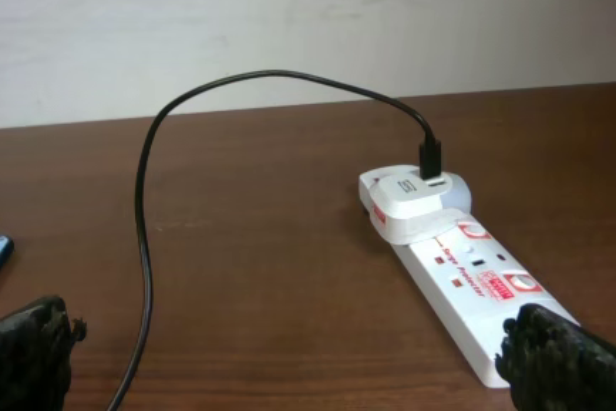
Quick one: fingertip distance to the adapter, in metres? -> about 0.244 meters
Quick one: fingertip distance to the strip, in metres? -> about 0.227 meters
